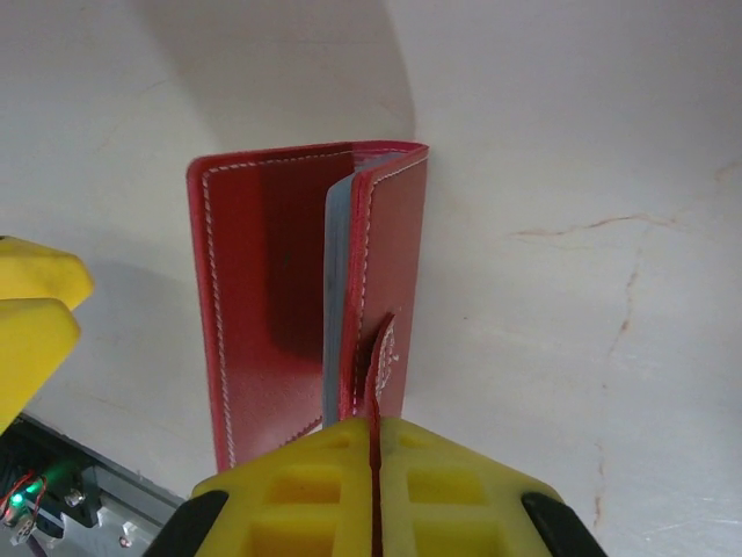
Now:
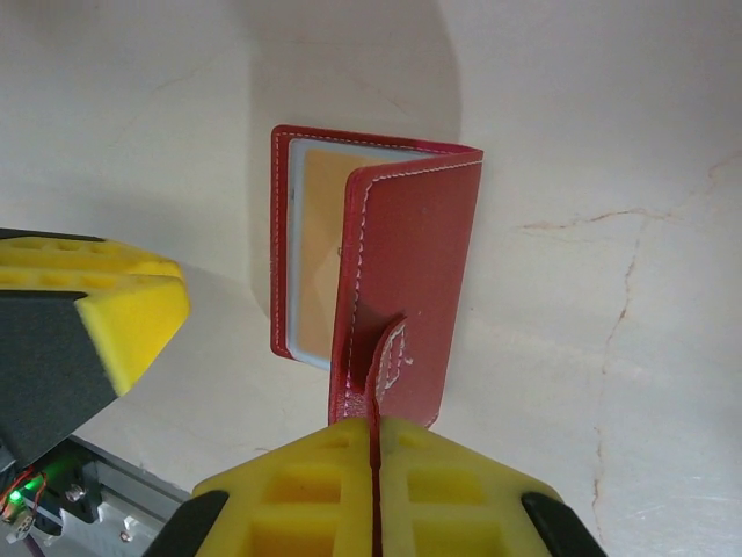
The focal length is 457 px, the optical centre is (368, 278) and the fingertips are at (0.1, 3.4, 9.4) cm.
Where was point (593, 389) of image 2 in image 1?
[594, 401]
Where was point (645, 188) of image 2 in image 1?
[646, 193]
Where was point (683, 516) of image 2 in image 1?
[690, 538]
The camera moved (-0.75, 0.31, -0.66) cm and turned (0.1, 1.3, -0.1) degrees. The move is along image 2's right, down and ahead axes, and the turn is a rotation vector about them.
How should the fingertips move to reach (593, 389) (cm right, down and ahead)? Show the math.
Match in image 1: (594, 401)
Lens distortion: small
With the camera's turn undone = (594, 401) rotated by (-0.1, -1.3, 0.1) degrees = (581, 401)
Shift in x = 581 - 593 = -12 px
Pixels from centre = 581 - 368 = 213 px
Depth = (focal length * move right - pixels from centre * move ahead) / shift = (457 * (-0.75) - 213 * (-0.66)) / (-12) = (-342.75 - (-140.58)) / (-12) = -202.17 / (-12) = 16.8 cm
Right of the camera = (x - centre x) * depth / focal length = (593 - 368) * 16.8 / 457 = 8.3 cm
Down from the camera = (y - centre y) * depth / focal length = (389 - 278) * 16.8 / 457 = 4.1 cm
Offset = (right, down, depth) - fingertips = (8.3, 4.1, 16.8) - (0.1, 3.4, 9.4) = (8.2, 0.7, 7.4) cm
Between the fingers? no
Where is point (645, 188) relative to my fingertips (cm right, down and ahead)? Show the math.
Match in image 1: (646, 193)
Lens distortion: small
With the camera's turn undone = (646, 193) rotated by (-0.1, -1.3, 0.1) degrees = (632, 195)
Shift in x = 632 - 645 = -13 px
Pixels from centre = 632 - 368 = 264 px
Depth = (focal length * move right - pixels from centre * move ahead) / shift = (457 * (-0.75) - 264 * (-0.66)) / (-13) = (-342.75 - (-174.24)) / (-13) = -168.51 / (-13) = 13.0 cm
Right of the camera = (x - centre x) * depth / focal length = (645 - 368) * 13.0 / 457 = 7.9 cm
Down from the camera = (y - centre y) * depth / focal length = (188 - 278) * 13.0 / 457 = -2.6 cm
Offset = (right, down, depth) - fingertips = (7.9, -2.6, 13.0) - (0.1, 3.4, 9.4) = (7.8, -6.0, 3.6) cm
Between the fingers? no
